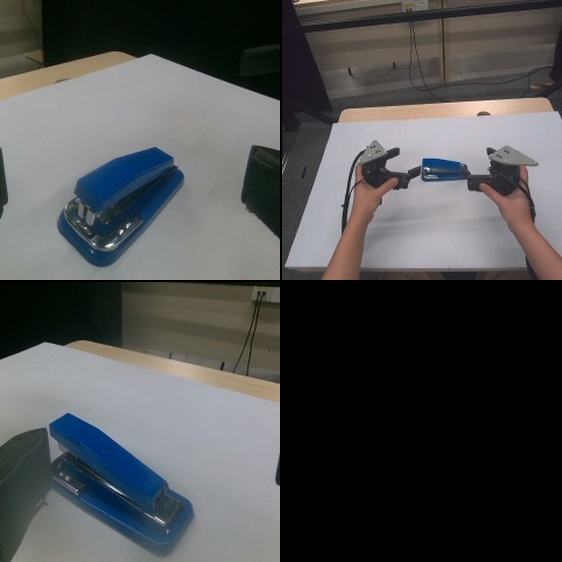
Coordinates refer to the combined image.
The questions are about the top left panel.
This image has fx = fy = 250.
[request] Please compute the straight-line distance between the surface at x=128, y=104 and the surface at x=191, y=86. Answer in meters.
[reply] Approx. 0.160 meters
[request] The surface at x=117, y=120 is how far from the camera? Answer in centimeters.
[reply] Approx. 34.7 centimeters
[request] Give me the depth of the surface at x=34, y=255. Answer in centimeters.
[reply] Approx. 17.5 centimeters
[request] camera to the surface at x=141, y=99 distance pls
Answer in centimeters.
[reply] Approx. 41.3 centimeters
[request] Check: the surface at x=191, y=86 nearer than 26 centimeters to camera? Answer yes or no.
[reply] No
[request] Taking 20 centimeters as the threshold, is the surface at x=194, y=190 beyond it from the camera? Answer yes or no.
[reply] Yes
